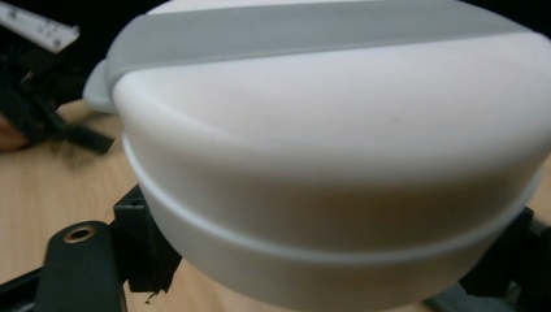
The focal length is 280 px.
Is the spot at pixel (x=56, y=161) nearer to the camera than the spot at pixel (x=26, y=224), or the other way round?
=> the spot at pixel (x=26, y=224)
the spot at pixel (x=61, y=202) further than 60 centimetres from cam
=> no
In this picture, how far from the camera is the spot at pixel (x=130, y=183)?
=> about 28 centimetres
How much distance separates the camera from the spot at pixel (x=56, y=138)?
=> about 28 centimetres
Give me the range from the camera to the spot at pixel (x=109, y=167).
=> about 30 centimetres
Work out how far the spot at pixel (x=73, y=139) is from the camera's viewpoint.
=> about 29 centimetres
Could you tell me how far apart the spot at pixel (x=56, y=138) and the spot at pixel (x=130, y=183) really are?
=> about 9 centimetres
